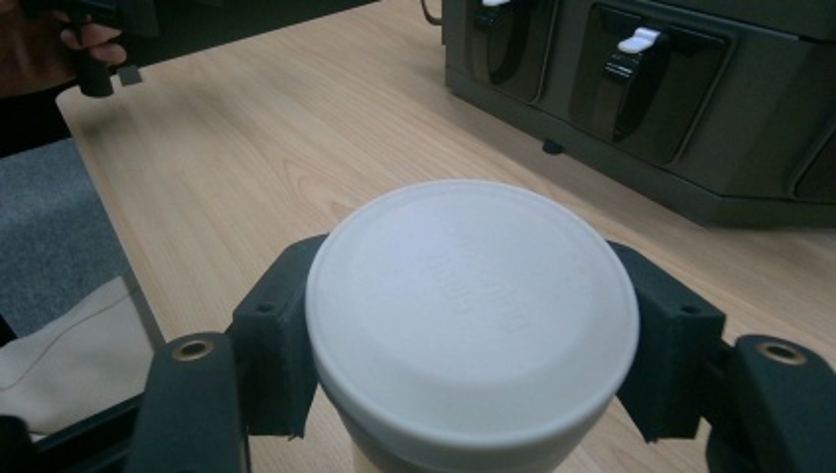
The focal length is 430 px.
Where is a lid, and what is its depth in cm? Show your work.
Pixel: (472, 310)
Edge pixels: (310, 333), (634, 297)
Size in pixels = √((634 − 310)² + (333 − 297)²) = 326 px
True size ≈ 5.7 cm
Depth = focal length × true size / size in pixels = 430 × 5.7 / 326 = 7.5 cm
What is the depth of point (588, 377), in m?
0.066
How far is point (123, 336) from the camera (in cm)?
30.6
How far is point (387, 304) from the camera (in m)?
0.075
